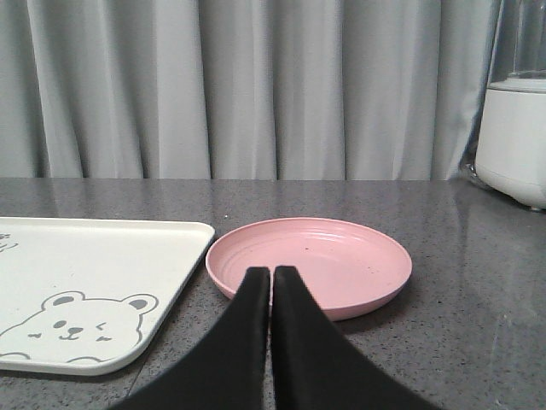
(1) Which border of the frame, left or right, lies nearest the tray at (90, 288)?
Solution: left
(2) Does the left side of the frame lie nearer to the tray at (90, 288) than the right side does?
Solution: yes
